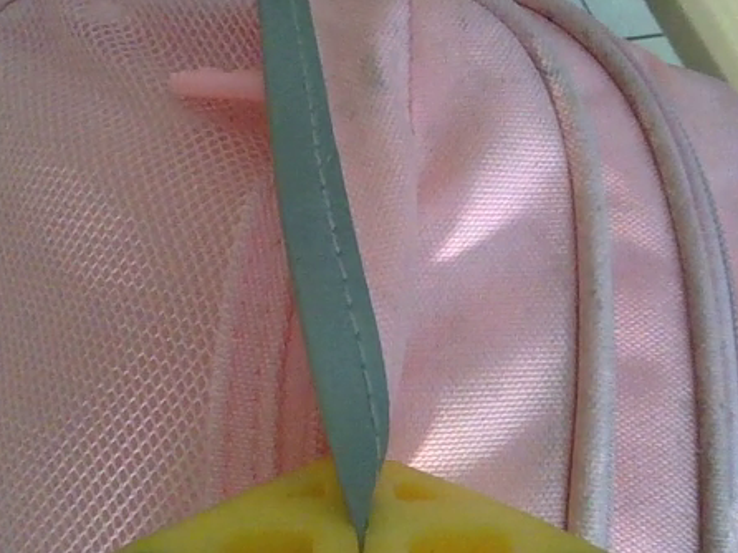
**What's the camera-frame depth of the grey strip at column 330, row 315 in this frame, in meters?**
0.080 m

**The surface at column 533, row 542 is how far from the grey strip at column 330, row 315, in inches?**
1.3 in

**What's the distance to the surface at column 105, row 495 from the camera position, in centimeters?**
11.0 cm

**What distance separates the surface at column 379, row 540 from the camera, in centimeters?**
6.9 cm

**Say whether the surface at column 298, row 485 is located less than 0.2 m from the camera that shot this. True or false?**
True

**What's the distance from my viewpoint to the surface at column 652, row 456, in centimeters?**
14.1 cm

